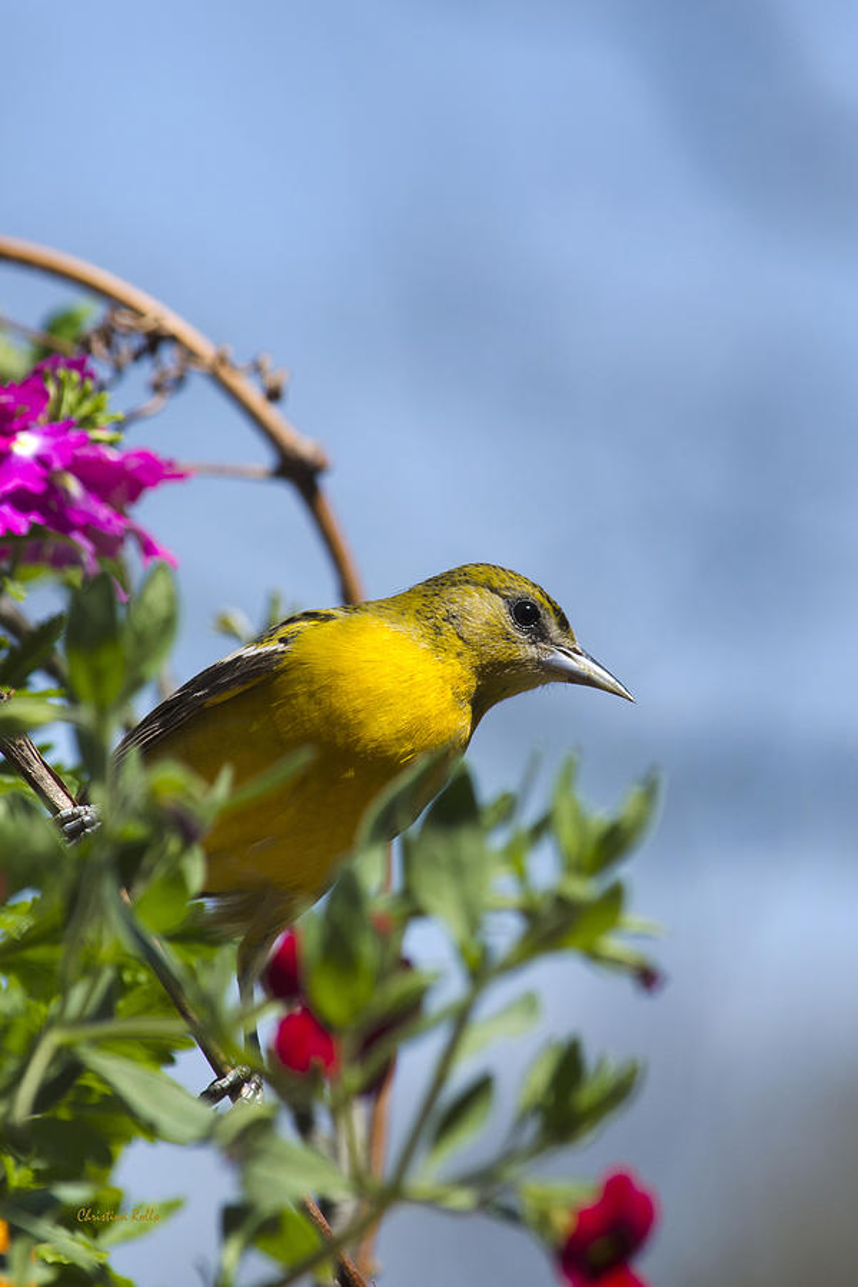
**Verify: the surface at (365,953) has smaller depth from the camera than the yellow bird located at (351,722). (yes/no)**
yes

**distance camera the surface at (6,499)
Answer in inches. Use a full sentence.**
Along the camera's viewing axis, the surface at (6,499) is 11.9 inches out.

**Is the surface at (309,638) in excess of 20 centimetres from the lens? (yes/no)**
yes

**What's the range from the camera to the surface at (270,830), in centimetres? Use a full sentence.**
From the lens, the surface at (270,830) is about 39.4 centimetres away.

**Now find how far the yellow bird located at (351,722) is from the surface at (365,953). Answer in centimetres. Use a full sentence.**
The vector from the surface at (365,953) to the yellow bird located at (351,722) has a length of 18.9 centimetres.

